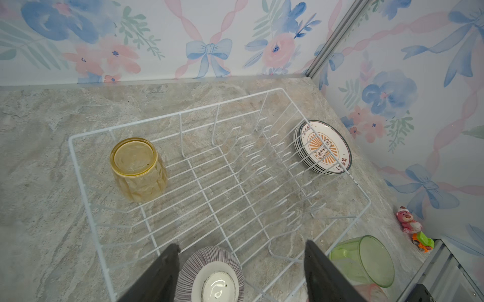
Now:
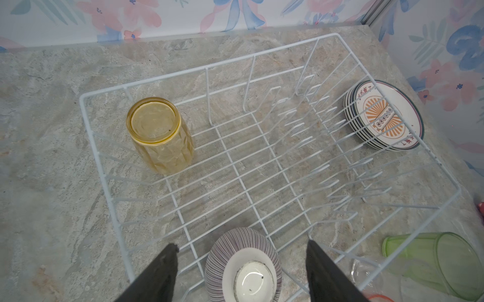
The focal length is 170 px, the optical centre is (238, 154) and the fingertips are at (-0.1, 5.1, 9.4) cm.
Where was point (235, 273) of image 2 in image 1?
[202, 284]
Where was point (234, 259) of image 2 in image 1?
[202, 272]
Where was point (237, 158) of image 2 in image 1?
[206, 185]
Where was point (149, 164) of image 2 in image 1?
[125, 194]
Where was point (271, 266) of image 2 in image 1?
[234, 275]
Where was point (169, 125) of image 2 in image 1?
[147, 160]
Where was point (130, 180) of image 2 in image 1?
[105, 210]
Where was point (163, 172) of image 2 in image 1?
[138, 201]
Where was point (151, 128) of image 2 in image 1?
[130, 163]
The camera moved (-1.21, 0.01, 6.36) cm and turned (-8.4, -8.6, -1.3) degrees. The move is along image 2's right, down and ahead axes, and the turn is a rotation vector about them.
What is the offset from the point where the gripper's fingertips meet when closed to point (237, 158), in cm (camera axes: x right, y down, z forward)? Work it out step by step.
Same point in image 1: (206, 185)
Lens distortion: small
With the camera's turn undone = (206, 185) rotated by (8.4, 8.6, 1.3) degrees = (232, 159)
Parallax in x = 232 - 237 = -5 px, too small to triangulate
Depth by eye ~ 33.4 cm
Right of the camera = (x - centre x) * depth / focal length = (237 - 238) * 33.4 / 170 = -0.2 cm
Down from the camera = (y - centre y) * depth / focal length = (158 - 154) * 33.4 / 170 = 0.8 cm
Offset = (right, down, depth) - fingertips = (-0.2, 0.8, 33.4) - (-0.1, 5.1, 9.4) = (-0.1, -4.3, 24.0) cm
Would closing now pinch that exact spot? no
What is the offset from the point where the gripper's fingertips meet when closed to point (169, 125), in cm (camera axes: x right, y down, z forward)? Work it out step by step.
Same point in image 1: (147, 160)
Lens distortion: small
With the camera's turn undone = (147, 160) rotated by (8.4, 8.6, 1.3) degrees = (177, 134)
Parallax in y = 134 - 125 = 9 px, too small to triangulate
Depth by eye ~ 21.1 cm
Right of the camera ~ -8.6 cm
Down from the camera ~ -3.4 cm
Offset = (right, down, depth) - fingertips = (-8.6, -3.4, 21.1) - (-0.1, 5.1, 9.4) = (-8.5, -8.5, 11.7) cm
Would closing now pinch that exact spot? no
